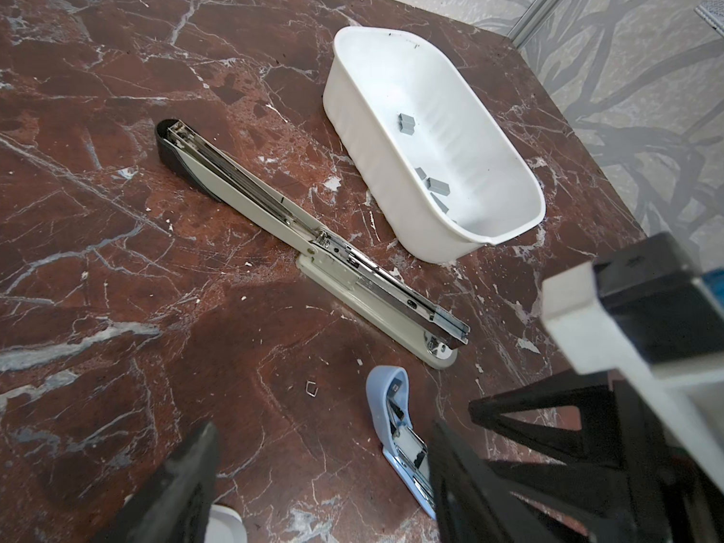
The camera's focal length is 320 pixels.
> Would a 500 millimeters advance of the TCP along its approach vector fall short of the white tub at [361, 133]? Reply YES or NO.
NO.
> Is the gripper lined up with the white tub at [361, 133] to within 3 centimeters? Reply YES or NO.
NO.
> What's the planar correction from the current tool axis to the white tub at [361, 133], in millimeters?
To line the gripper up with the white tub at [361, 133] in its own frame, it should move 41 millimeters right and 46 millimeters up.
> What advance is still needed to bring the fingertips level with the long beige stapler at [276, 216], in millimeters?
The long beige stapler at [276, 216]: 173 millimeters.
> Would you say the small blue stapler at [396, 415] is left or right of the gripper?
I'd say right.
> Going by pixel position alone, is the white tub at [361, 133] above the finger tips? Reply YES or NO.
YES.
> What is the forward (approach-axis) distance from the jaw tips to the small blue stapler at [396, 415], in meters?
Still 0.086 meters.
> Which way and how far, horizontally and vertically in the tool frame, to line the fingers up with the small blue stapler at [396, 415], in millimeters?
It's 51 millimeters right and 100 millimeters down in the gripper's frame.
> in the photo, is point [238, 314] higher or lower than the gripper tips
In the photo, point [238, 314] appears higher than the gripper tips.
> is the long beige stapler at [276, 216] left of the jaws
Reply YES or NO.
YES.
